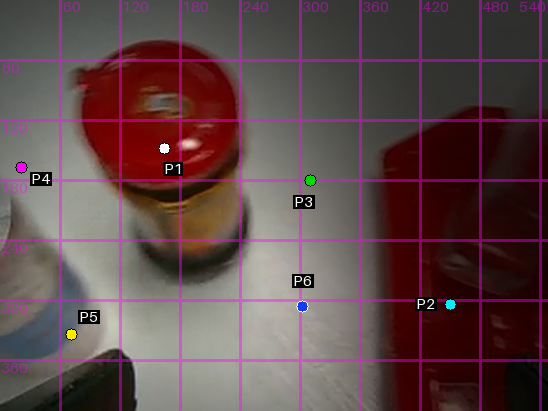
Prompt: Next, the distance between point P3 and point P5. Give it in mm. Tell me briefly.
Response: ~167 millimeters

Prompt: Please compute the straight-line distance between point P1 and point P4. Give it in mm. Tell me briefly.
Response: approx 181 millimeters

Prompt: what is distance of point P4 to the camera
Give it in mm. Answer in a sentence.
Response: I'd say 429 millimeters.

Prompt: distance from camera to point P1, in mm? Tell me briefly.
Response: 282 millimeters, roughly.

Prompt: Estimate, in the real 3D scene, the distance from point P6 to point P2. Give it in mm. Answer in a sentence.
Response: My estimate is 86 millimeters.

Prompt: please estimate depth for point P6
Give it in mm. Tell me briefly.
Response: 395 millimeters.

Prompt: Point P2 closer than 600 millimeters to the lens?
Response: Yes.

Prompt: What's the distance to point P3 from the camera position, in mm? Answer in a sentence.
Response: The camera is 427 millimeters from point P3.

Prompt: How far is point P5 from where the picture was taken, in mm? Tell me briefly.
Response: Close to 344 millimeters.

